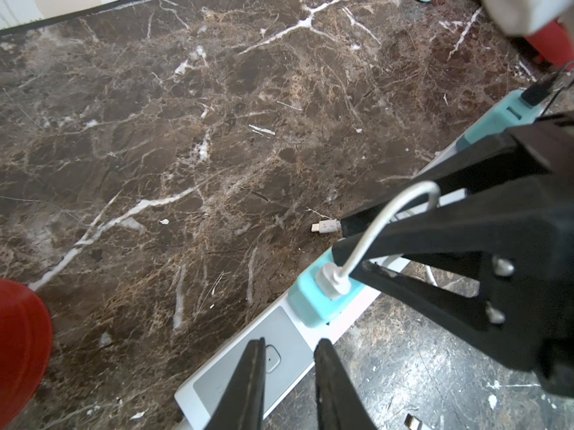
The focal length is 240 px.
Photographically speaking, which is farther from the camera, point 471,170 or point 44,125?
point 44,125

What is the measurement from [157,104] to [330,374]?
0.808ft

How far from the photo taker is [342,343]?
18.9 cm

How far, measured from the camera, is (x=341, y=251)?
11.2 cm

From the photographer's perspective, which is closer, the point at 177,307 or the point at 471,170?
the point at 471,170

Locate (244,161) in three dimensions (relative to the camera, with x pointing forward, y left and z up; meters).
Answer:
(0.222, 0.039, 0.046)

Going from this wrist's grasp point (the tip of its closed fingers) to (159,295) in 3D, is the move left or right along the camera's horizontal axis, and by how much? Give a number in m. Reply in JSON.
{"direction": "left", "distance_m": 0.094}

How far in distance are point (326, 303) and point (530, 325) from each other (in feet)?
0.241

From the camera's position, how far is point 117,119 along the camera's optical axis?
0.699 feet

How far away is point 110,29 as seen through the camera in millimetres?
241

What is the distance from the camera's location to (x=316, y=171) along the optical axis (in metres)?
0.233

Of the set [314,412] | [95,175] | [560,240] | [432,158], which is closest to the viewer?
[560,240]

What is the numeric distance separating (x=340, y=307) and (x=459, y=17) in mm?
462

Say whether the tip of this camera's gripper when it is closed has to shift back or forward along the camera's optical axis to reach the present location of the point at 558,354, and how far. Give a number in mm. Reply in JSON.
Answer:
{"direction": "back", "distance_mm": 21}

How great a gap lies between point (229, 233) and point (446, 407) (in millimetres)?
214

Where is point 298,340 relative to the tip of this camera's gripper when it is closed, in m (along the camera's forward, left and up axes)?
(0.059, -0.007, -0.025)

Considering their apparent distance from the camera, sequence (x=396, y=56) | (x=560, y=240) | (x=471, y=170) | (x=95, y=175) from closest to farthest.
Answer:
(x=560, y=240) → (x=471, y=170) → (x=95, y=175) → (x=396, y=56)

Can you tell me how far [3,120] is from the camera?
0.642 ft

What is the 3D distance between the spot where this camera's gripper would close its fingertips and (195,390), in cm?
8.0

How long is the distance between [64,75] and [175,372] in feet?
0.839

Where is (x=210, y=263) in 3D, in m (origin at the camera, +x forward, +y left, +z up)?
(0.190, 0.059, -0.036)

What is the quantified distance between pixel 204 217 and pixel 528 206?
0.190 meters

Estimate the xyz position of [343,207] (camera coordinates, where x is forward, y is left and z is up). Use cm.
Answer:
(22.6, -5.3, 0.7)

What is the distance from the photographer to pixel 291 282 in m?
0.196

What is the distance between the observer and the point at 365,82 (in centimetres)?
28.2

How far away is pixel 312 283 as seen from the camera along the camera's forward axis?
12.5 centimetres

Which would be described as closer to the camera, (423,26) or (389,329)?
(389,329)
